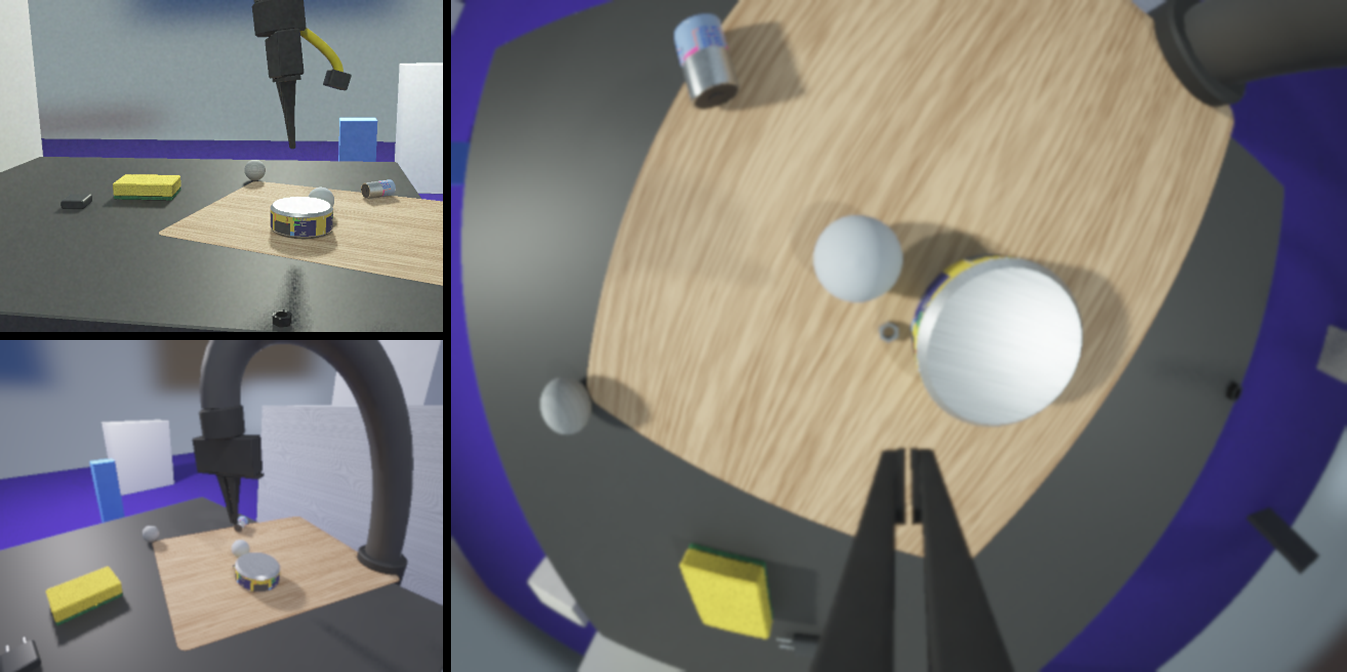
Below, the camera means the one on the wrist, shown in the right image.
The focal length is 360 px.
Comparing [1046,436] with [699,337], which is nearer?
[699,337]

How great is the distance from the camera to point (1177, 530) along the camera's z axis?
129.3 cm

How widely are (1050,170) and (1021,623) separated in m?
0.43

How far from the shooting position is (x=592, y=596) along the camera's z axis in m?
0.28

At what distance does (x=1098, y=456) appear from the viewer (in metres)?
0.23

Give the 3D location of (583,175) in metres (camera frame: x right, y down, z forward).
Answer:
(-0.198, -0.100, 0.151)

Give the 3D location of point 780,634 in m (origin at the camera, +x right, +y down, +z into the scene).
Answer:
(-0.126, 0.319, 0.282)

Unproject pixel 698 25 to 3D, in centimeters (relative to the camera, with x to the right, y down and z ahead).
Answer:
(-10.0, -15.5, 11.4)

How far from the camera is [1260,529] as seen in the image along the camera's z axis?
1261mm

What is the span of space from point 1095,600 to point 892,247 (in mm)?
447

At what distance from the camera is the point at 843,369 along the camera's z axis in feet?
0.65

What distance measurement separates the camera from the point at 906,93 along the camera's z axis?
15.7 cm

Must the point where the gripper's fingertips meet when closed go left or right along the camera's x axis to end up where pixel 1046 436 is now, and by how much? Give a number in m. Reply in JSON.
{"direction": "right", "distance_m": 0.095}

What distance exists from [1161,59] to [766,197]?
0.895ft

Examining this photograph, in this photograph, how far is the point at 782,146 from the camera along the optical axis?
0.527 feet

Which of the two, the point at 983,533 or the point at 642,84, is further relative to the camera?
the point at 983,533

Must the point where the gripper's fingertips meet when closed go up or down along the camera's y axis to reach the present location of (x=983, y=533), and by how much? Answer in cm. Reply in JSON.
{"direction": "down", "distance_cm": 11.6}

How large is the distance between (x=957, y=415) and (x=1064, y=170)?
14.4 cm

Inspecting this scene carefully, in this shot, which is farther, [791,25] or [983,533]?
[983,533]

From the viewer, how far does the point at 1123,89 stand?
157 mm

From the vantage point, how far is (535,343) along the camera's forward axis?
178 mm

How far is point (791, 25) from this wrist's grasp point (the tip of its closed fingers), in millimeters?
213

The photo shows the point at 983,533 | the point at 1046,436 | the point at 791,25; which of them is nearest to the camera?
the point at 791,25

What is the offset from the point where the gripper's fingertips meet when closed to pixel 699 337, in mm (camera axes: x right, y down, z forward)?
(-116, -31, 92)

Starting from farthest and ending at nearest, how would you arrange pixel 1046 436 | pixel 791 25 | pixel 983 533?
1. pixel 983 533
2. pixel 1046 436
3. pixel 791 25

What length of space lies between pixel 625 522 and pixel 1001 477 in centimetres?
32.1

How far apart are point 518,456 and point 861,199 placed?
1.353 feet
